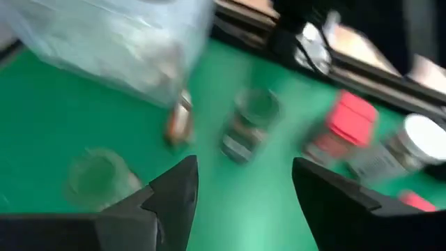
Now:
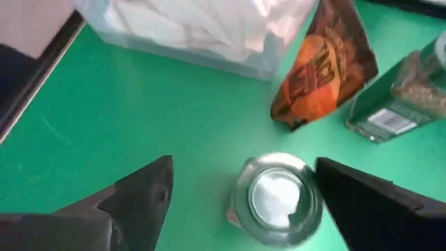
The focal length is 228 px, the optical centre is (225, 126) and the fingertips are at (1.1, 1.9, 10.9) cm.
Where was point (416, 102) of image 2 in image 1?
[242, 134]
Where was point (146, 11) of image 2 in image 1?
[69, 46]
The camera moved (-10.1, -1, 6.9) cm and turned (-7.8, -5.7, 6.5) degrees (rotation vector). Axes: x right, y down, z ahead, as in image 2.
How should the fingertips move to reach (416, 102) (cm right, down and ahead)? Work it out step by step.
In image 1: (242, 134)
Lens distortion: small
Without the rotation = (242, 134) rotated by (7.8, 5.7, -6.5) degrees = (264, 100)
Parallax in x = 264 - 416 = -152 px
Pixels from centre = 264 - 225 = 39 px
Depth = (focal length * move right - pixels from centre * move ahead) / parallax = (228 * (-10.1) - 39 * 6.9) / (-152) = (-2302.8 - 269.1) / (-152) = -2571.9 / (-152) = 16.9 cm
Right of the camera: about 14.4 cm
Down from the camera: about -1.9 cm
Offset = (right, down, depth) - fingertips = (14.4, -1.9, 16.9) - (1.1, 1.9, 10.9) = (13.3, -3.8, 6.0) cm
Would closing now pinch that exact spot? no
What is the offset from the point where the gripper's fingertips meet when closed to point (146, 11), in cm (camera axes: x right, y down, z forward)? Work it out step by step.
In image 1: (69, 46)
Lens distortion: small
Without the rotation = (69, 46) rotated by (7.8, 5.7, -6.5) degrees = (84, 33)
Parallax in x = 84 - 146 = -62 px
Pixels from centre = 84 - 225 = -141 px
Depth = (focal length * move right - pixels from centre * move ahead) / parallax = (228 * (-10.1) - (-141) * 6.9) / (-62) = (-2302.8 - (-972.9)) / (-62) = -1329.9 / (-62) = 21.5 cm
Right of the camera: about -7.5 cm
Down from the camera: about -11.0 cm
Offset = (right, down, depth) - fingertips = (-7.5, -11.0, 21.5) - (1.1, 1.9, 10.9) = (-8.6, -12.9, 10.6) cm
Would closing now pinch that exact spot? no
